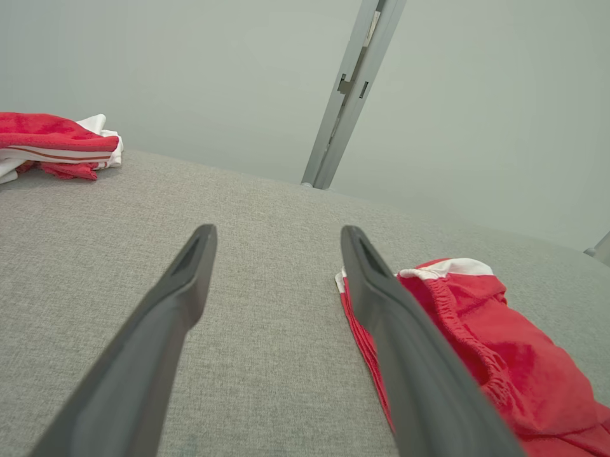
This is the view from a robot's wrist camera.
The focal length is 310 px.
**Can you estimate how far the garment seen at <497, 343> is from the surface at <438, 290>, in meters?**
0.05 meters or so.

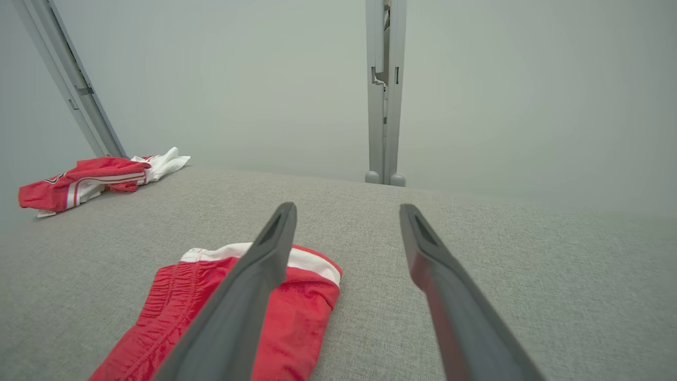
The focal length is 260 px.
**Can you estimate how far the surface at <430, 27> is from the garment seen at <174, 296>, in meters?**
0.60 meters or so.

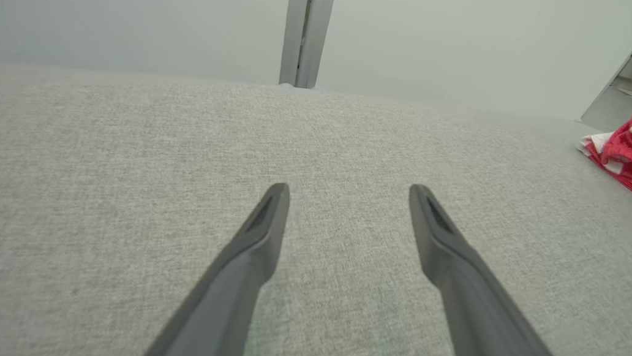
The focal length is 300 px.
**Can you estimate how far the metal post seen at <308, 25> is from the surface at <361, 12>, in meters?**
0.10 meters or so.

